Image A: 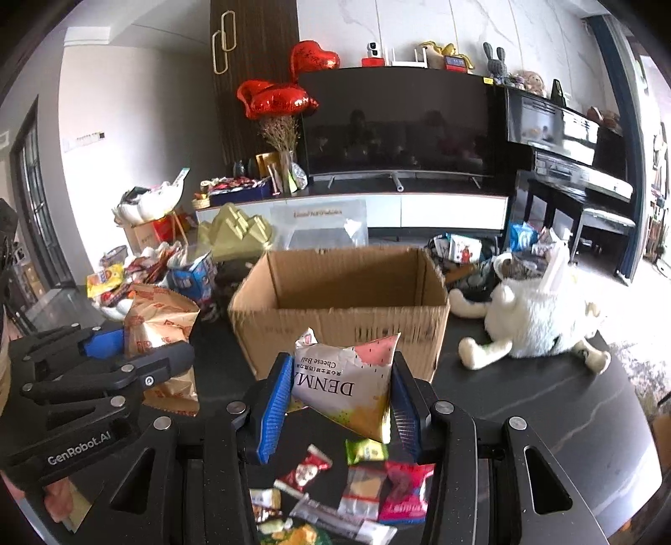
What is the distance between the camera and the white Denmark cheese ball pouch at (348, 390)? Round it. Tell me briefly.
Its depth is about 11 cm.

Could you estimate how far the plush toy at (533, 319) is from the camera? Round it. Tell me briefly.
Around 30 cm.

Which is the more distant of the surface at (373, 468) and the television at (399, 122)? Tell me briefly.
That would be the television at (399, 122).

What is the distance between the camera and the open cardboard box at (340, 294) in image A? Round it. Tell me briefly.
Depth: 40 cm.

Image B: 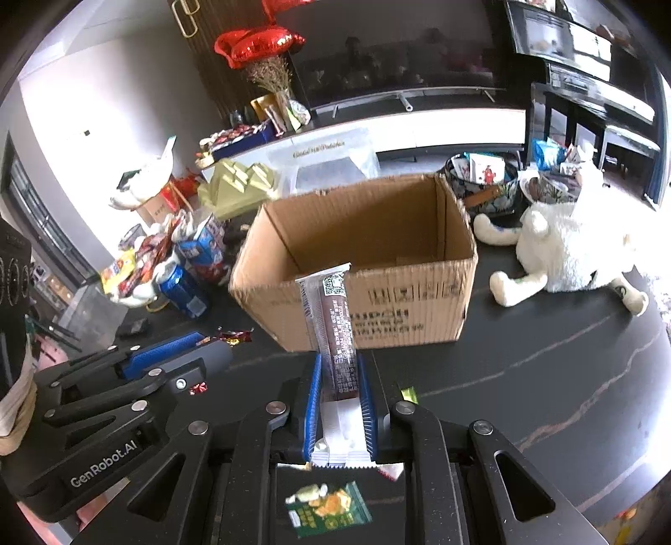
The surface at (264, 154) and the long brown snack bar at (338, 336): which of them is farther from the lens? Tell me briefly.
The surface at (264, 154), it's more distant.

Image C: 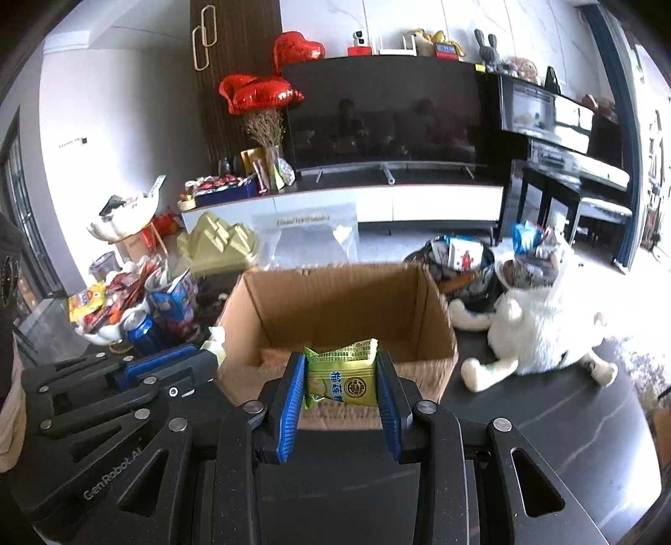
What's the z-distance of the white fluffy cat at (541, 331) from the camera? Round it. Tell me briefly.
Estimated at 27 cm.

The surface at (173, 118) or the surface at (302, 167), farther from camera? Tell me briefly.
The surface at (173, 118) lies farther out.

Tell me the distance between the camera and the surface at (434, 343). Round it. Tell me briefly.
Maybe 27 cm.

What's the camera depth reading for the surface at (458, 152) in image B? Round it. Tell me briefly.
116 cm, roughly.

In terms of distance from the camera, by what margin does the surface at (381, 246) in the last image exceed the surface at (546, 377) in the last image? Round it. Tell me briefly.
Just about 120 cm.

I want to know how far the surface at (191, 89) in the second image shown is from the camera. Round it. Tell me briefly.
Estimated at 217 cm.

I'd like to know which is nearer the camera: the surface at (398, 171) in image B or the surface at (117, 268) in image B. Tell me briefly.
Pretty sure it's the surface at (117, 268) in image B.

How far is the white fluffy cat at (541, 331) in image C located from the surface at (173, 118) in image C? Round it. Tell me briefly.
roughly 372 cm

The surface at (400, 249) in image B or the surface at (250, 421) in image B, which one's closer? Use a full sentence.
It looks like the surface at (250, 421) in image B is nearer.

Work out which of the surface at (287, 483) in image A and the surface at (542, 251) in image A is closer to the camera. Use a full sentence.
The surface at (287, 483) in image A is the nearer one.

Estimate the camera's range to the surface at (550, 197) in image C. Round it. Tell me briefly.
It's about 121 cm away.

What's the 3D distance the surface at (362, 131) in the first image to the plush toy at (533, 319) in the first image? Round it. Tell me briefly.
roughly 147 cm

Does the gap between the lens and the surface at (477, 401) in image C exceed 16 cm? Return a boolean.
true

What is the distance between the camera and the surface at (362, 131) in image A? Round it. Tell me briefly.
It's 137 cm away.

